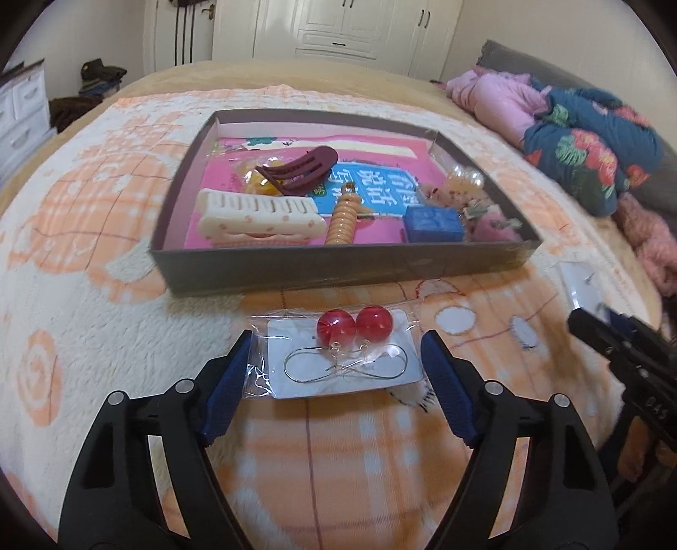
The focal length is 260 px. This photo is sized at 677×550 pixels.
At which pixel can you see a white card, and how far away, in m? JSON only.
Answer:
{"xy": [345, 361], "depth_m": 0.104}

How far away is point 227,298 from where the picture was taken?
13.6 cm

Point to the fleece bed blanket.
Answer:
(85, 296)

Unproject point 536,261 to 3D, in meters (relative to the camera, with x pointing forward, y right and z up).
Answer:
(0.220, 0.212, 0.008)

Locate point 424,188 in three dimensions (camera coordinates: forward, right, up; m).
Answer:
(0.243, 0.086, 0.081)

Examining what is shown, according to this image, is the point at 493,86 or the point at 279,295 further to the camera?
the point at 493,86

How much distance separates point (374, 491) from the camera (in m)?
0.084

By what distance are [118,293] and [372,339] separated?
153mm

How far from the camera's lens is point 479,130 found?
0.584 metres

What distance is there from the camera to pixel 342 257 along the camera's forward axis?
5.29 inches

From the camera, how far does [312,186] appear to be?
8.00 inches

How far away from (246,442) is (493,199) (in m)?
0.302

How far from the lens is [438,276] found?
178mm

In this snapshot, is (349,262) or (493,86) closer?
(349,262)

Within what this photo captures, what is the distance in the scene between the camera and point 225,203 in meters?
0.124

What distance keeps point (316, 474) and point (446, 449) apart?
2.54 inches

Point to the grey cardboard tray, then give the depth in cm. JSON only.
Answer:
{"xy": [338, 264], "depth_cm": 13.8}

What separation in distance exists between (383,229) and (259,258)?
110 mm

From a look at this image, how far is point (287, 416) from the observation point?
0.102m

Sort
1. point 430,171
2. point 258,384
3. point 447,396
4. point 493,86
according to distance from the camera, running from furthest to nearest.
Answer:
point 493,86, point 430,171, point 258,384, point 447,396
